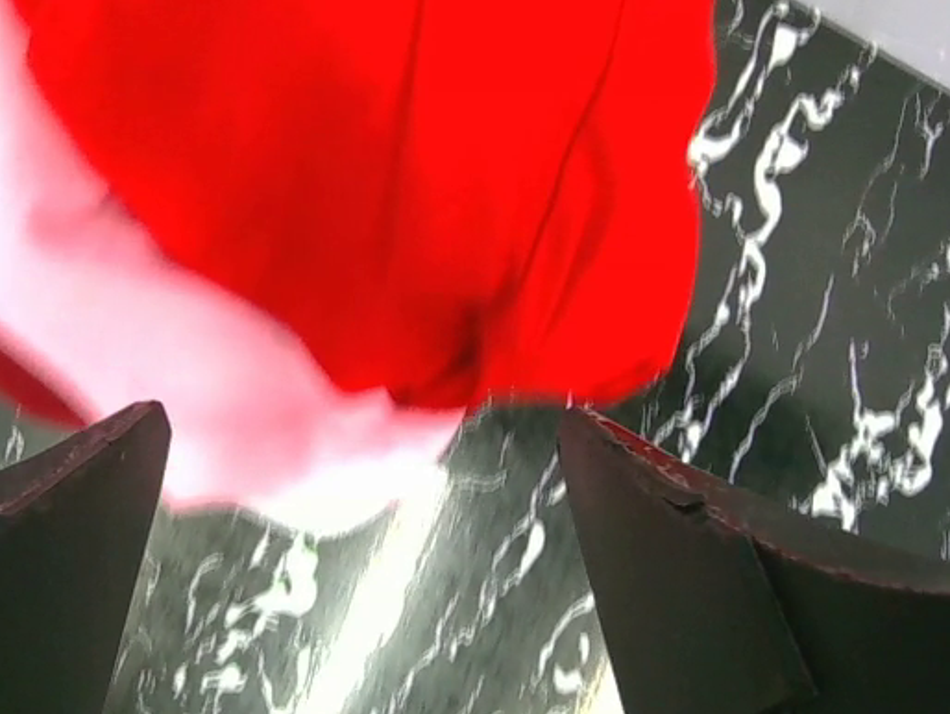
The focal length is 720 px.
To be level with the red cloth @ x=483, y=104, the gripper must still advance seven centimetres.
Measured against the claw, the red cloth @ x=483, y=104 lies right.
